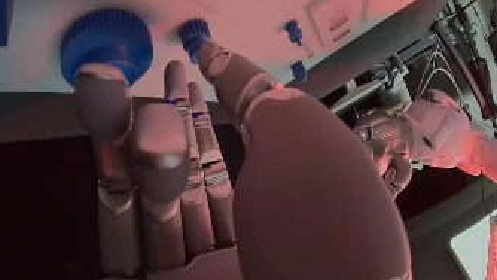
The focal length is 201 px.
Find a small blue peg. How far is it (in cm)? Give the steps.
Pixel: (195, 36)
Edges: (183, 47), (210, 33)
Span in pixels = sqrt((210 - 183)^2 + (47 - 33)^2) = 30 px
True span: about 2.0 cm
Distance from the camera = focal length * true span / span in pixels = 201 * 2.0 / 30 = 13.4 cm
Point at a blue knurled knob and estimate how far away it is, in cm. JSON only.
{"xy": [104, 43], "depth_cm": 9.3}
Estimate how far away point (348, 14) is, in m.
0.20
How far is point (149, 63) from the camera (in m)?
0.12
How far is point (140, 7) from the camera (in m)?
0.10
